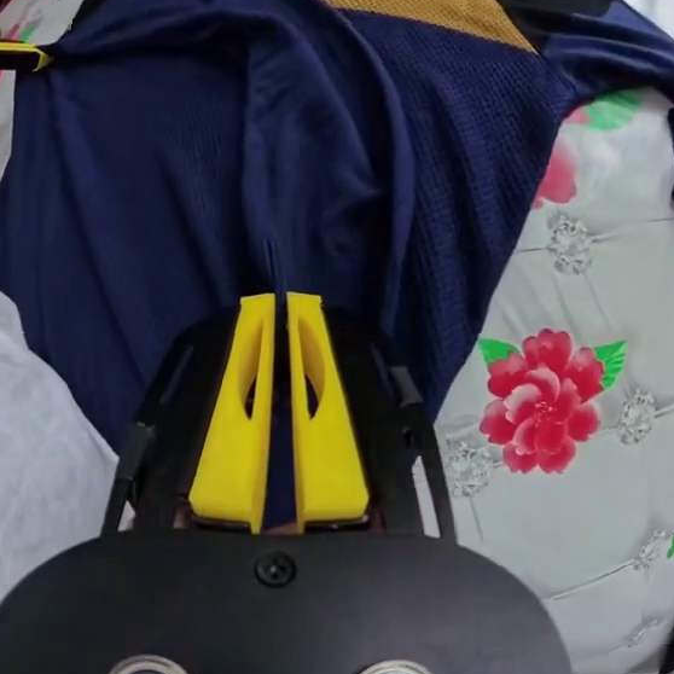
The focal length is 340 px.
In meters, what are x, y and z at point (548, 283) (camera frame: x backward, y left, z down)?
(-0.213, -0.148, -0.033)

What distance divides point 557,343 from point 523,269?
0.181 ft

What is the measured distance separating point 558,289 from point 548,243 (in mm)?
31

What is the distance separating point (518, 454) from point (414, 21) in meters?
0.338

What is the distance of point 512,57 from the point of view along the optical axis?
19.4cm

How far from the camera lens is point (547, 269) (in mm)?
212

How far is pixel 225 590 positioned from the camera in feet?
0.140

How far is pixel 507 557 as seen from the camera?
22.1 cm

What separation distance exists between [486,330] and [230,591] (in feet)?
0.711

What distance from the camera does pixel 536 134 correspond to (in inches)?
7.66

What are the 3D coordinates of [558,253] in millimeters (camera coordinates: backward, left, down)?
(-210, -157, -53)

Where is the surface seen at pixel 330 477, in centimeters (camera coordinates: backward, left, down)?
(-6.8, 0.1, 2.9)

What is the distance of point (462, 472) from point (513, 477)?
1.58 inches

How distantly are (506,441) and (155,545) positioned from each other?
0.233m

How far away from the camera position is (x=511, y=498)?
0.725 ft

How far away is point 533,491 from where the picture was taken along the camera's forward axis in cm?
21.9

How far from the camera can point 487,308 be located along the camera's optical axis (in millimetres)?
215

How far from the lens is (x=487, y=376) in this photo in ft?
0.729
